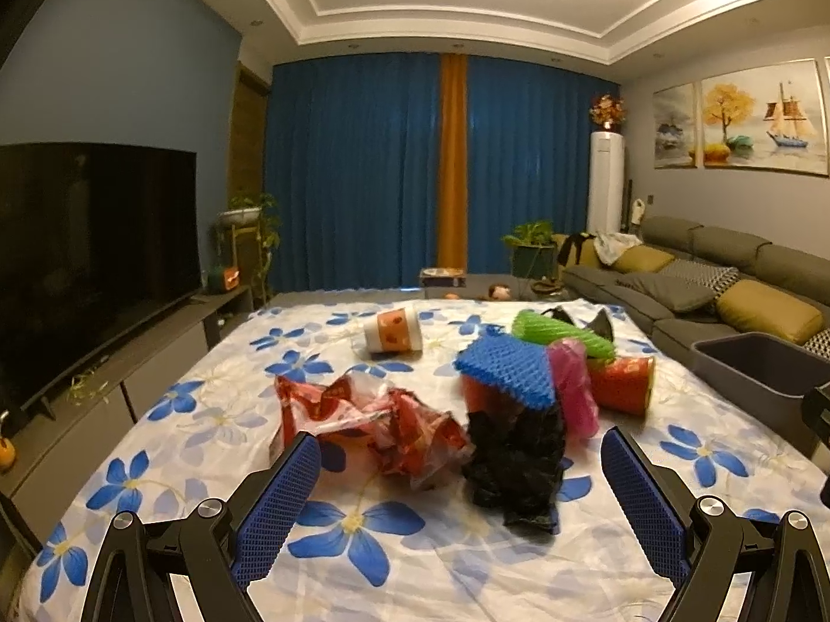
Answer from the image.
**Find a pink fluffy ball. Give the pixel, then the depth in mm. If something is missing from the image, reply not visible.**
not visible

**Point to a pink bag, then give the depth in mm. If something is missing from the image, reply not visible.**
column 574, row 390, 321 millimeters

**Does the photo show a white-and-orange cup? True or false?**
true

